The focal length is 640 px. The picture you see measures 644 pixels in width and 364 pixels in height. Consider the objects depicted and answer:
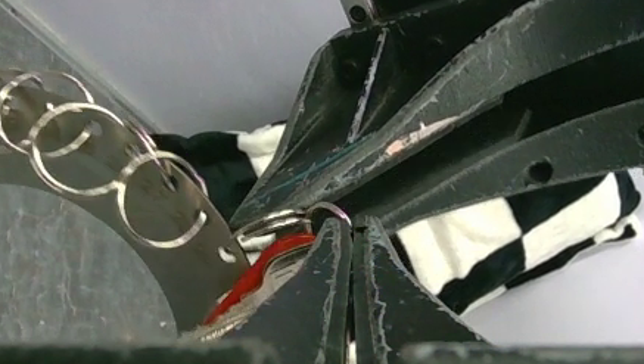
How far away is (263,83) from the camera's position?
2.782 ft

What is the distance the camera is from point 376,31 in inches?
7.87

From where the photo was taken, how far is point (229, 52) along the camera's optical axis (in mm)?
809

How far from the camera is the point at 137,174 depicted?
15.6cm

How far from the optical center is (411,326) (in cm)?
8.4

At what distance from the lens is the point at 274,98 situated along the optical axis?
86.9 centimetres

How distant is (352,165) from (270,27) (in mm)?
651

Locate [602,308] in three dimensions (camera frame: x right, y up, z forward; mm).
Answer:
(371, -168, 828)

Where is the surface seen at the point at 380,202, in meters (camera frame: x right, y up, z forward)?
(0.016, -0.005, 0.168)

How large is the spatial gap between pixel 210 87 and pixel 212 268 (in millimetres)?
718

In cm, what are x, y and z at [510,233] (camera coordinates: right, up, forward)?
(22.8, -6.2, 76.1)

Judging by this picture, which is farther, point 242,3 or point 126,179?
point 242,3

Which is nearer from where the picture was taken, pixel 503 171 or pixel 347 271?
pixel 347 271

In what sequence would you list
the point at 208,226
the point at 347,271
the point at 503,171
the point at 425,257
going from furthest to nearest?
the point at 425,257 → the point at 503,171 → the point at 208,226 → the point at 347,271

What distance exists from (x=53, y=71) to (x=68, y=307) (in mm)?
254

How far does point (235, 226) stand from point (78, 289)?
19.96 inches

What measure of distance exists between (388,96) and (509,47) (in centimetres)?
4.1

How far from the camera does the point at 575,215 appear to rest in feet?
2.58

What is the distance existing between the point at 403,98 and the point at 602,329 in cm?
74.4

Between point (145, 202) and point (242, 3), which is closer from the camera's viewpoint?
point (145, 202)

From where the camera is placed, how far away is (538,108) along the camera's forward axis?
0.571 feet

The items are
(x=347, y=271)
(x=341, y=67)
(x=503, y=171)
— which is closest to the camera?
(x=347, y=271)

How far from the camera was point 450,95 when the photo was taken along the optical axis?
164 millimetres
